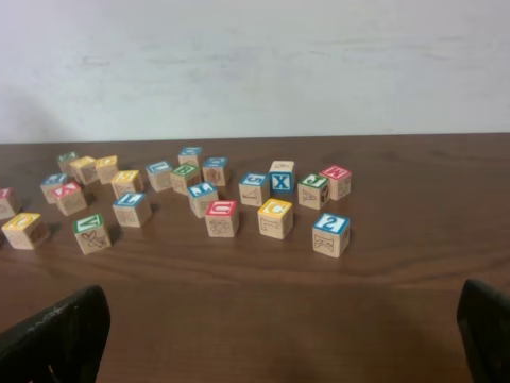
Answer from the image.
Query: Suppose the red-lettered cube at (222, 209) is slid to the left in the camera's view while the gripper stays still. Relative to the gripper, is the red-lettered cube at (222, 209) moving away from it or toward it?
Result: away from it
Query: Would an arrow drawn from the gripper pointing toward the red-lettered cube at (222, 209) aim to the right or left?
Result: left
